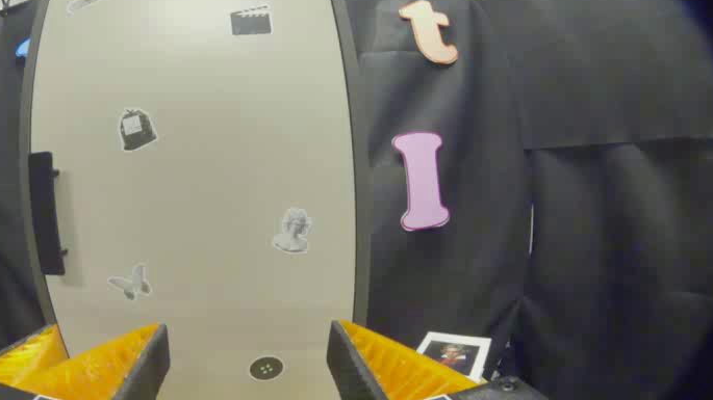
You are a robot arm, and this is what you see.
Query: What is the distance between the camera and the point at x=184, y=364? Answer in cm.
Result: ~29.2 cm
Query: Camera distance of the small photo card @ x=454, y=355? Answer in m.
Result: ~0.621 m
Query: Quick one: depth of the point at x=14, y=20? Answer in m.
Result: ~0.488 m
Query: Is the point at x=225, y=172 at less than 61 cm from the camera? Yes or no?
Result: Yes
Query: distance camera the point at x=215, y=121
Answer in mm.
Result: ~286 mm
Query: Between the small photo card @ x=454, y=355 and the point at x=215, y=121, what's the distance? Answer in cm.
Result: ~66.1 cm
